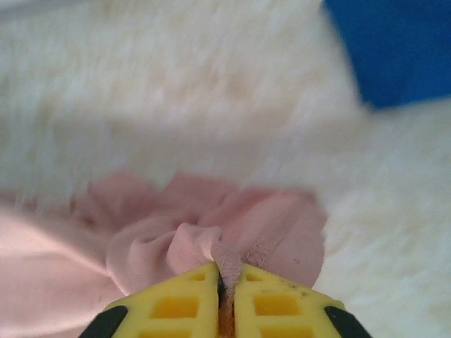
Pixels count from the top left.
What advance is still needed to bring the fingertips level with the blue t-shirt at x=394, y=49, in centimeters? 21.1 cm
Move the jaws to point at the blue t-shirt at x=394, y=49: how far each way, in centimeters? 15.9 cm right, 6.4 cm up
